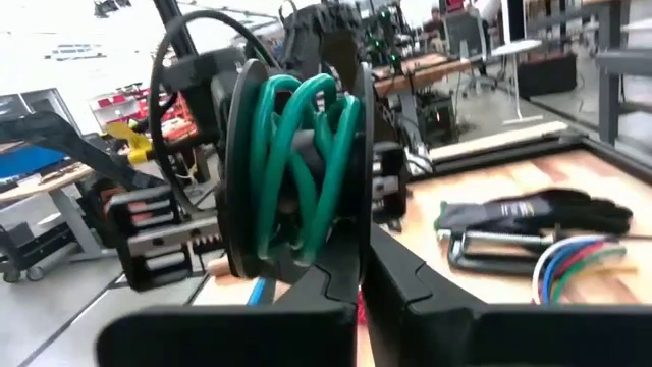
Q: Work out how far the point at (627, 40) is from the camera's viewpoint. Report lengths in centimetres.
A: About 165.0 cm
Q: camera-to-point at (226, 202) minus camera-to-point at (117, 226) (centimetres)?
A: About -9.1 cm
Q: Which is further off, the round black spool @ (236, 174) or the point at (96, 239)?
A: The point at (96, 239)
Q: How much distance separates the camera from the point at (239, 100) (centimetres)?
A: About 9.5 cm
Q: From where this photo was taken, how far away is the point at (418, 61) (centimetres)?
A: About 251.3 cm
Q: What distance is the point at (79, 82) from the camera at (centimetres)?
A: About 474.2 cm
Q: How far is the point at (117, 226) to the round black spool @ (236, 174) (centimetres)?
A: About 12.9 cm
